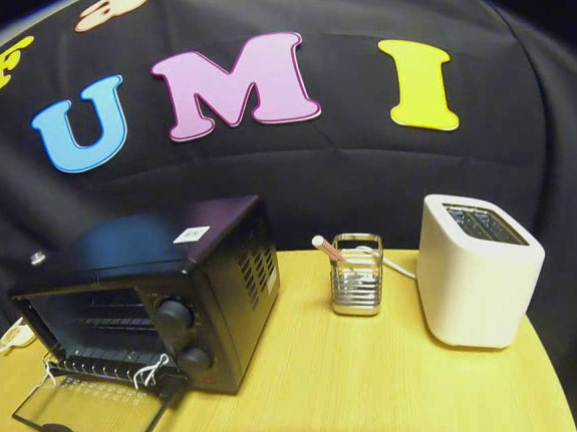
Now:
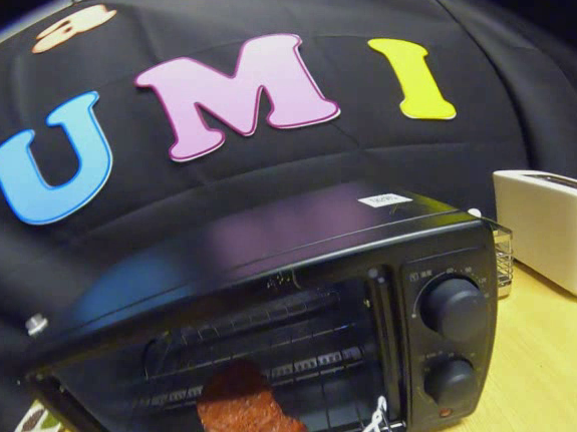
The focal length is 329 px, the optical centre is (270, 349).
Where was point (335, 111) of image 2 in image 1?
[315, 112]
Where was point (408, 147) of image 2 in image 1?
[387, 153]
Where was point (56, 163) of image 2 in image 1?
[85, 129]
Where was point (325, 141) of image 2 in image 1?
[304, 137]
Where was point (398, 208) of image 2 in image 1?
[182, 247]
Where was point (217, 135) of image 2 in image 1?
[208, 123]
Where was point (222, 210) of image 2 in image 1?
[204, 185]
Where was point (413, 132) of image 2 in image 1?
[398, 139]
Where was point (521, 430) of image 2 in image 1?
[263, 410]
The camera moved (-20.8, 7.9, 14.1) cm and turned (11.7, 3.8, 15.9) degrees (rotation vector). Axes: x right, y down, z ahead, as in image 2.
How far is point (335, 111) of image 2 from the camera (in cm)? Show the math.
In image 1: (315, 112)
Lens distortion: too large to triangulate
Estimated depth ≈ 48.3 cm
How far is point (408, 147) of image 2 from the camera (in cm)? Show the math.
In image 1: (387, 153)
Lens distortion: too large to triangulate
Estimated depth ≈ 53.0 cm
